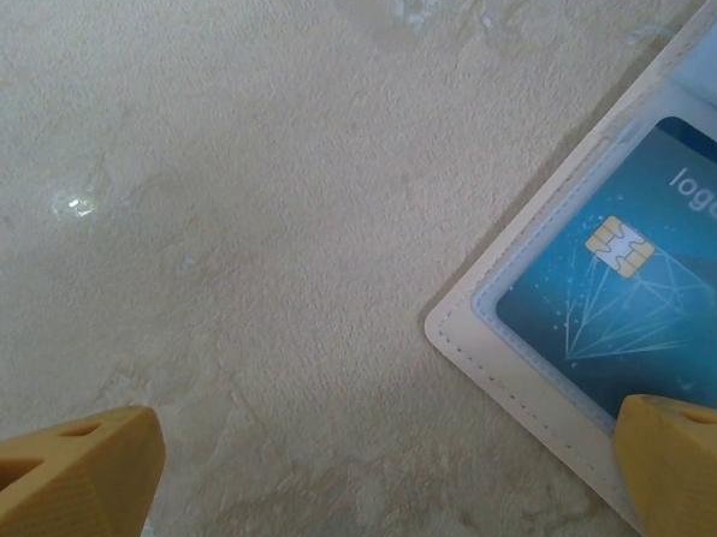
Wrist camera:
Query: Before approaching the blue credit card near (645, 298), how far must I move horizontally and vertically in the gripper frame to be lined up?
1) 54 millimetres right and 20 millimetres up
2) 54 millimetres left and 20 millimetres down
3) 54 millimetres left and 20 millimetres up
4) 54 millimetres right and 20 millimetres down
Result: 1
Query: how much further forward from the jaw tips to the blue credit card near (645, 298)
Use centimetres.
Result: 1.4 centimetres.
